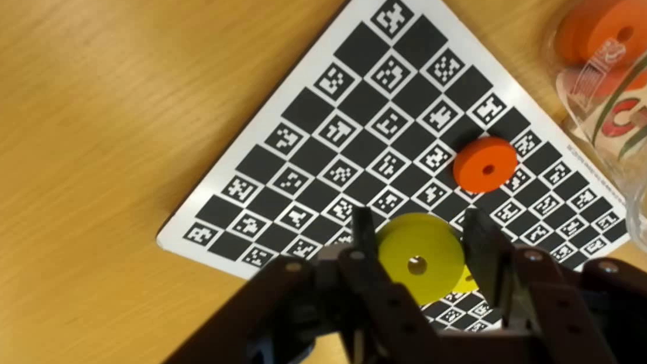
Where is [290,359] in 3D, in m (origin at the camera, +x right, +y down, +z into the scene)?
(-0.009, 0.048, 0.118)

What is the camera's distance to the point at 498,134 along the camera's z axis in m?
0.24

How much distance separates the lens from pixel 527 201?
281 millimetres

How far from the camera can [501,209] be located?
282mm

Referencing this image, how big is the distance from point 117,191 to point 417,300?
180 millimetres

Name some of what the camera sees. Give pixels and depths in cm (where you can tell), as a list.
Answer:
- board [329,138]: 22.6 cm
- yellow disc [402,261]: 15.8 cm
- clear cup [644,138]
- orange disc [472,170]: 24.2 cm

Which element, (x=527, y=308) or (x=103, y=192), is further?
(x=103, y=192)

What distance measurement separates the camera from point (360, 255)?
0.412 feet

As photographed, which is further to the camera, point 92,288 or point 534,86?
point 92,288

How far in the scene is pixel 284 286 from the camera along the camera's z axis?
111 millimetres

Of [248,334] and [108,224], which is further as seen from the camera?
[108,224]

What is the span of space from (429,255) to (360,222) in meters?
0.03

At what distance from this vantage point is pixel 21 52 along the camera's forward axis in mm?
192

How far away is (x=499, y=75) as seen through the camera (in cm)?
21.7

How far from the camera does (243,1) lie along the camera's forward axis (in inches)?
7.35

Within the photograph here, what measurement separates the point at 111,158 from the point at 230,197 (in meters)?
0.07

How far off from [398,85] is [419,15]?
1.35 inches

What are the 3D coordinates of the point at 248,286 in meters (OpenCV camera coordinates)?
(-0.019, 0.027, 0.111)
